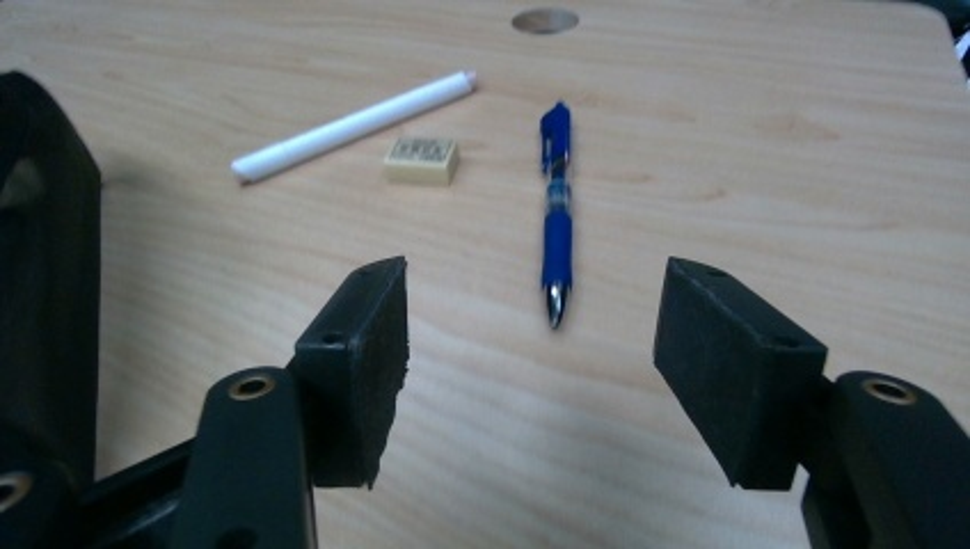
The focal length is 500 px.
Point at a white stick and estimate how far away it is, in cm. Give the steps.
Location: (273, 158)
Edge pixels: (237, 174), (474, 76)
Apparent span = sqrt((474 - 237)^2 + (174 - 76)^2) = 256 px
Physical span ≈ 14.1 cm
Depth = focal length * physical span / apparent span = 500 * 14.1 / 256 = 27.5 cm
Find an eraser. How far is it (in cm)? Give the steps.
Location: (422, 156)
Edge pixels: (385, 161), (456, 161)
Apparent span = 456 - 385 = 71 px
Physical span ≈ 3.4 cm
Depth = focal length * physical span / apparent span = 500 * 3.4 / 71 = 23.9 cm
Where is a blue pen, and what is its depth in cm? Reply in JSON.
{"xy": [554, 126], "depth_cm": 25.0}
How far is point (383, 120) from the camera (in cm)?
27.2
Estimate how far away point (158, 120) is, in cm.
30.8
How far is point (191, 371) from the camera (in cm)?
17.7
